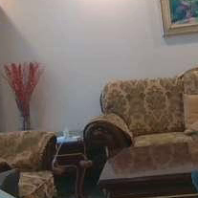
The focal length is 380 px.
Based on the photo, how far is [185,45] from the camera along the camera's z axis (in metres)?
3.77

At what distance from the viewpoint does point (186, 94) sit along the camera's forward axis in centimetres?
349.4

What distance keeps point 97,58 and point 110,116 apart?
802 mm

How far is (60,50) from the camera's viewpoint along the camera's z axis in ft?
12.76

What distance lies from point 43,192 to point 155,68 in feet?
6.99

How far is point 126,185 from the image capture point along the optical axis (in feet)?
5.53

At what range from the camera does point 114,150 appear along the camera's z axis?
2.94m

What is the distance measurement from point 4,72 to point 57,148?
130.0cm

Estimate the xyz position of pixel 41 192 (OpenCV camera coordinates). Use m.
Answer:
(-0.302, 0.498, 2.002)

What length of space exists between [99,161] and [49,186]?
967 millimetres

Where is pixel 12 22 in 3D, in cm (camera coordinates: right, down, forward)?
(-91.3, -80.5, 393.5)

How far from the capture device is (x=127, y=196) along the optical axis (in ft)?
5.61

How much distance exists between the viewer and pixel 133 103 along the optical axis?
3520 millimetres

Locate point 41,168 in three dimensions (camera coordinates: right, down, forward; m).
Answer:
(-0.353, 0.434, 2.339)

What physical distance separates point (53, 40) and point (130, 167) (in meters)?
2.31

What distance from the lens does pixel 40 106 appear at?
390.9cm

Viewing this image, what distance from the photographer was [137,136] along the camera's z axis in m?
3.46

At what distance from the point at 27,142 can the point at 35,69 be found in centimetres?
155.5
